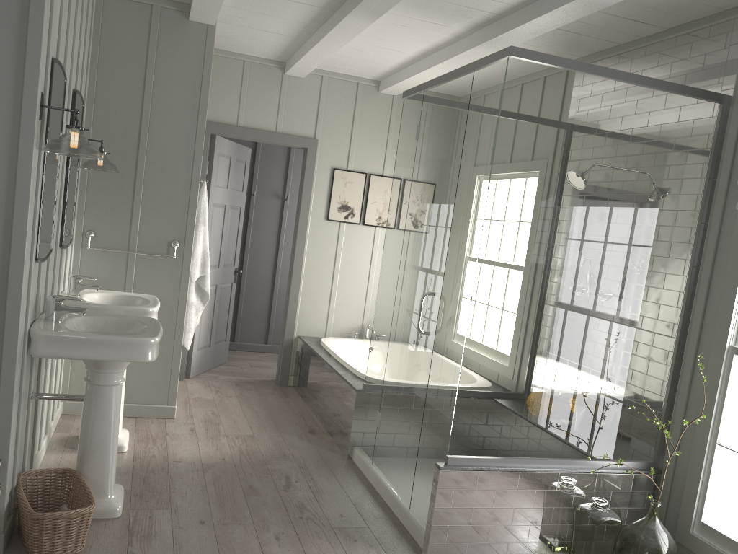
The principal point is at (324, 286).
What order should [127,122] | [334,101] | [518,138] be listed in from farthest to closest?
[334,101] > [127,122] > [518,138]

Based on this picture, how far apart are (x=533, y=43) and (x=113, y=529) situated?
12.1 ft

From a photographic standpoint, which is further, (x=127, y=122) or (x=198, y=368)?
(x=198, y=368)

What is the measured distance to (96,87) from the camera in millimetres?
4075

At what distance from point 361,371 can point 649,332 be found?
6.26ft

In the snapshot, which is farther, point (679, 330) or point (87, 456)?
point (679, 330)

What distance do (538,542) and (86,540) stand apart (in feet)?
6.94

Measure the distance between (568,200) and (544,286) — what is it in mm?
410

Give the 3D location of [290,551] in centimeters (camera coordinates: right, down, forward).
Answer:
(-15, 120, 290)

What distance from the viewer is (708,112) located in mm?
3098

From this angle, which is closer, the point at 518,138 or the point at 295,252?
the point at 518,138

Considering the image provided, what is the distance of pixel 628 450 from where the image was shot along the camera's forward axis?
3.24 metres

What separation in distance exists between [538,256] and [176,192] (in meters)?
2.44

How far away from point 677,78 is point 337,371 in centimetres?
273

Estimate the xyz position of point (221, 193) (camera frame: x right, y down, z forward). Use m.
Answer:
(-0.90, -0.82, 5.61)

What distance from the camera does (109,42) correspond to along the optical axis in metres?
4.06

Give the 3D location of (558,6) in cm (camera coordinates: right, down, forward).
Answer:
(115, -138, 313)

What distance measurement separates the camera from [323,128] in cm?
552

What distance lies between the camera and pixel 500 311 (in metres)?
2.94

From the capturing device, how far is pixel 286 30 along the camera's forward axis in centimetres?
445

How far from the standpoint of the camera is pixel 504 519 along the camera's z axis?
10.00ft

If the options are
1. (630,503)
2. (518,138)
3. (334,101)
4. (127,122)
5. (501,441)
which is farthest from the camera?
(334,101)

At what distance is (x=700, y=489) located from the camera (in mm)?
3033
